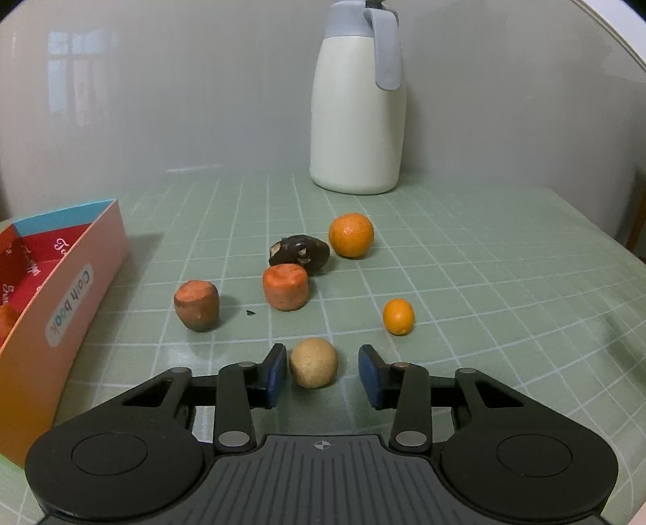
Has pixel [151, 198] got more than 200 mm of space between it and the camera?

Yes.

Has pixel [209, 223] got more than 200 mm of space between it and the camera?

Yes.

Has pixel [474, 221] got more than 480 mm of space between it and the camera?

No.

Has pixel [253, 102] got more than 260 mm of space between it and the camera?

Yes.

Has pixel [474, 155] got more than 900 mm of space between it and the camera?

No.

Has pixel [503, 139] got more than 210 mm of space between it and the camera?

Yes.

